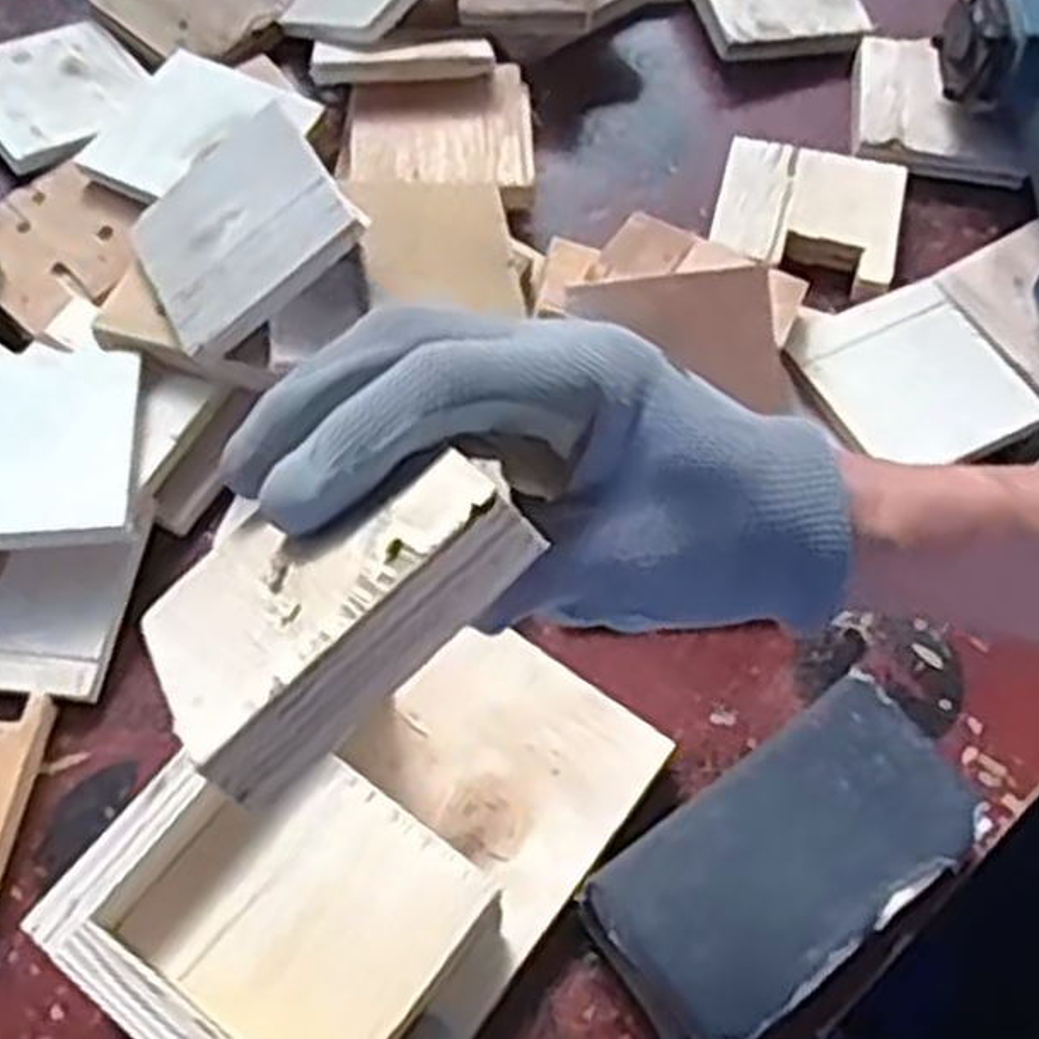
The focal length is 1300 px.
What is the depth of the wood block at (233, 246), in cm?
56.3
